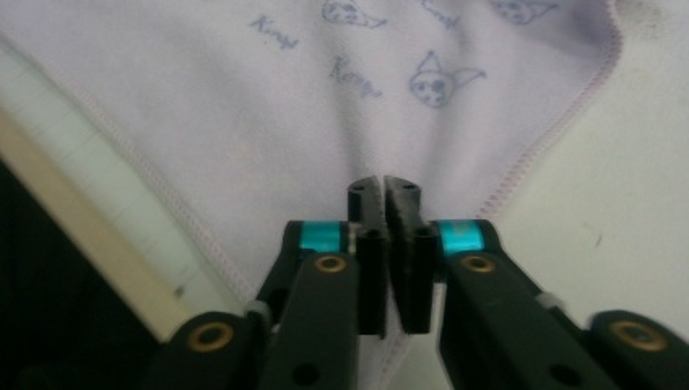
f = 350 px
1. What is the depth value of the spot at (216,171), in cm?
12.3 centimetres.
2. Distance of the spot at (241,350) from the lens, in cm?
5.1 centimetres.
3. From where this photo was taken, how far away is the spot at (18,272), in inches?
5.2 inches.
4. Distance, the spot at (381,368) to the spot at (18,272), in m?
0.139 metres.
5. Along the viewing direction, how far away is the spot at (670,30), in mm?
150 millimetres.
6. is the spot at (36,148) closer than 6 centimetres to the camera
No.
